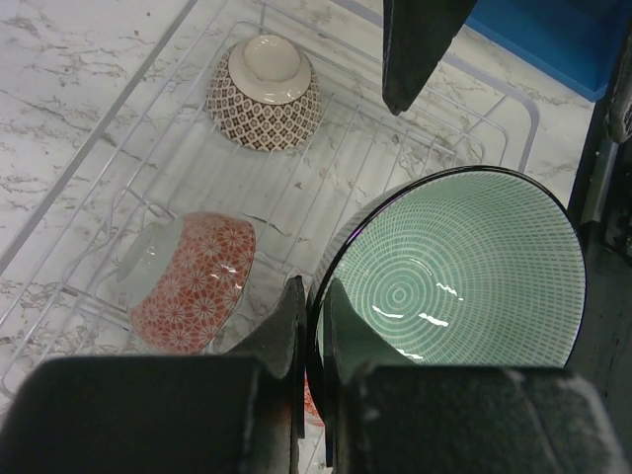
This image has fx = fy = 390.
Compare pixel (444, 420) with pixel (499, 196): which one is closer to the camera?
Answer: pixel (444, 420)
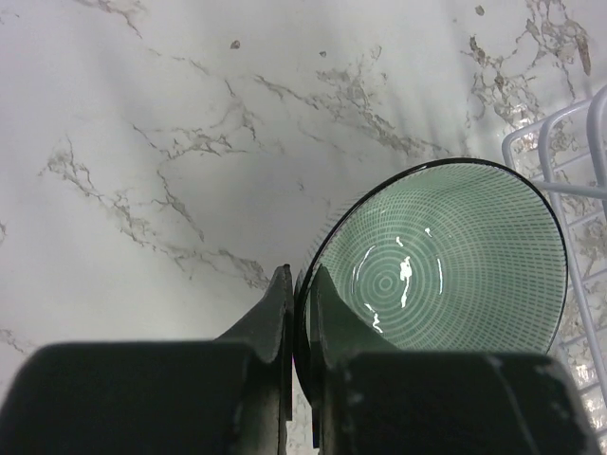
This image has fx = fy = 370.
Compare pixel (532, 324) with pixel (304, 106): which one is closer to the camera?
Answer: pixel (532, 324)
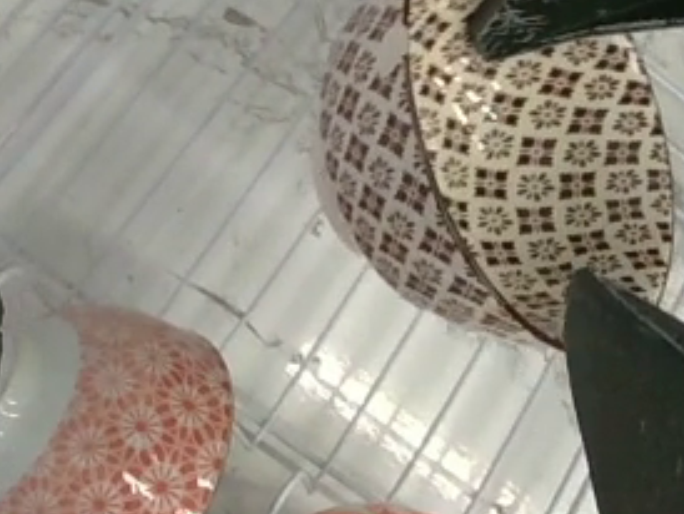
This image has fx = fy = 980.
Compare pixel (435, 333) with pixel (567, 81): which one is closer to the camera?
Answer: pixel (567, 81)
